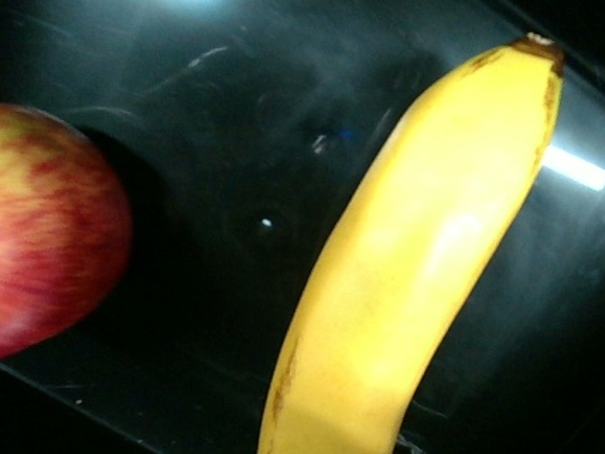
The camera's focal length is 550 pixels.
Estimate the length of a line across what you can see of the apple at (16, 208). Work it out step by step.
True size ~ 7.0 cm
Edge pixels: (16, 106), (16, 351)
Size in pixels = 351 - 106 = 245 px
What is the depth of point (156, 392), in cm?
22.4
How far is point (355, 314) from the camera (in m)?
0.129
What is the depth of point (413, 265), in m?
0.126
